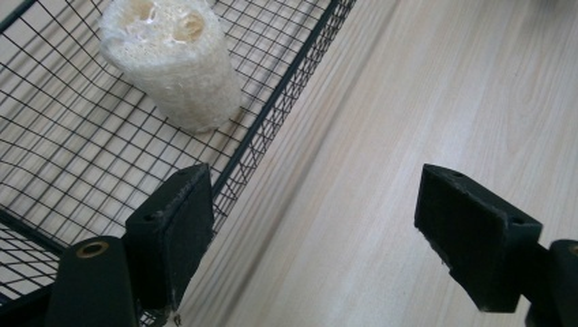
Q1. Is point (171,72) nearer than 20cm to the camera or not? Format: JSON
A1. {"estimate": true}

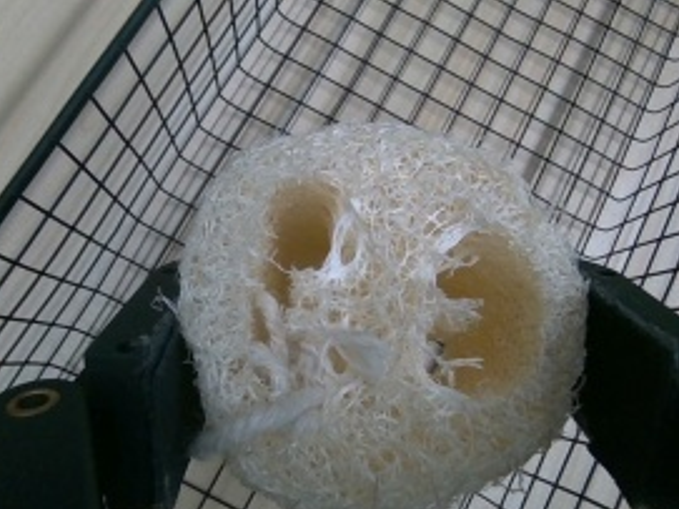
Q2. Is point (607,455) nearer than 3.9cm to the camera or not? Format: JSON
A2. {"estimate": false}

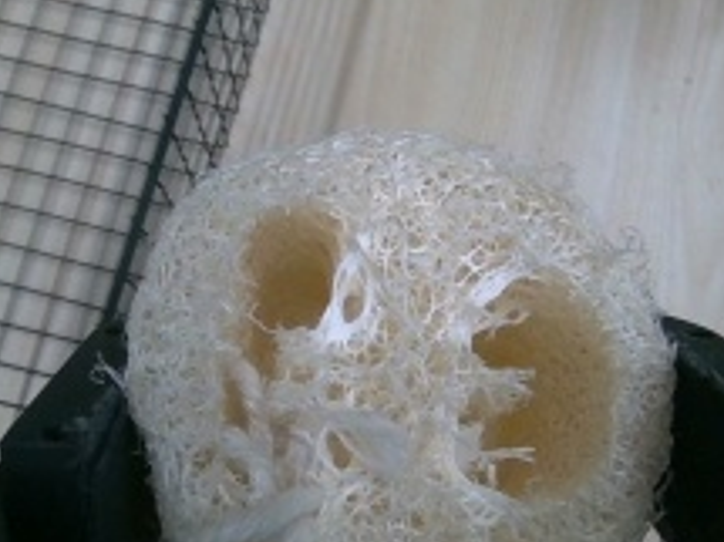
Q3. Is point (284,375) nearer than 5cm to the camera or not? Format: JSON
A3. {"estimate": false}

